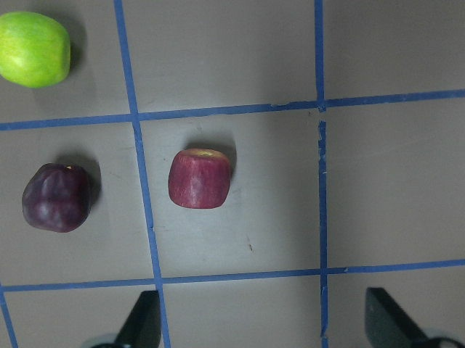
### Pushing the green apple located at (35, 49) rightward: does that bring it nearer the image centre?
yes

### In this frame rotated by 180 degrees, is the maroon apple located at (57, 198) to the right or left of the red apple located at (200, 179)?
right

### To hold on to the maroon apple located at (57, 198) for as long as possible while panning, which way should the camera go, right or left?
left

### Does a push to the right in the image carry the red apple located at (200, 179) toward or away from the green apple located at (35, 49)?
away from

